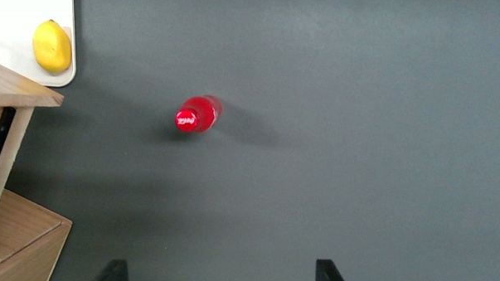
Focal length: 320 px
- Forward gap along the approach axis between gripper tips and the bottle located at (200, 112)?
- 26.7 cm.
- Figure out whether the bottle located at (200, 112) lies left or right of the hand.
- Left.
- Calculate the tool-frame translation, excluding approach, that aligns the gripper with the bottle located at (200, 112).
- 4.1 cm to the left / 7.6 cm up.
